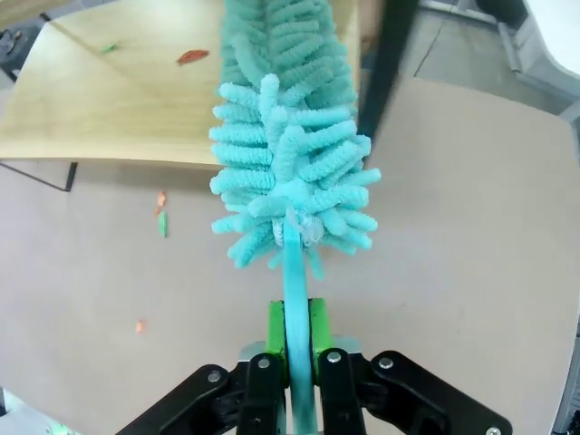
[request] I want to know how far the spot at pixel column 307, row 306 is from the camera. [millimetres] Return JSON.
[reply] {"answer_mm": 127}
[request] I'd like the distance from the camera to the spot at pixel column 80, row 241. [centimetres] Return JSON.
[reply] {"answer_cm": 47.0}
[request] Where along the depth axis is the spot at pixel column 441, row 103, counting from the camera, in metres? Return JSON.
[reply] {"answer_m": 0.379}
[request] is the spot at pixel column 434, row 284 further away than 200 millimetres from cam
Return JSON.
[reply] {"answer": true}
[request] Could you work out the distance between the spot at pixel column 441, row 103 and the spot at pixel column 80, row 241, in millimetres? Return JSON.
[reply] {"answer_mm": 577}
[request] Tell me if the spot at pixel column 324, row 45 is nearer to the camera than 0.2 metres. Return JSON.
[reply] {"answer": true}
